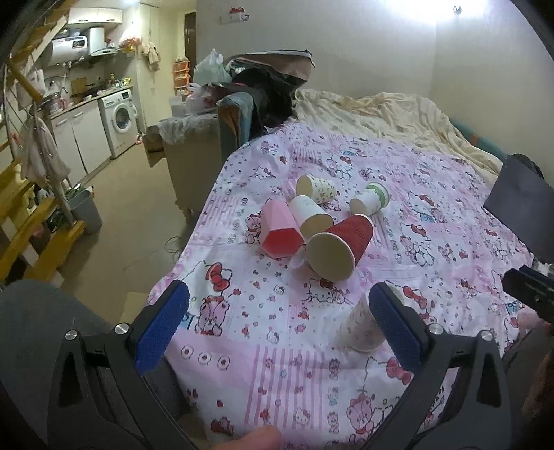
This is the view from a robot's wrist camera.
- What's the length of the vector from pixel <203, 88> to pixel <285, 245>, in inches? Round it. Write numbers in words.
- thirty-six inches
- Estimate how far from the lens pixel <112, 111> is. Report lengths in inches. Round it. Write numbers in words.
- sixty-eight inches
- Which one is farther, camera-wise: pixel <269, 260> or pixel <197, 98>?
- pixel <197, 98>
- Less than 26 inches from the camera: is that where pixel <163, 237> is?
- no
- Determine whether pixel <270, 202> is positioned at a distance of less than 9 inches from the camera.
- no
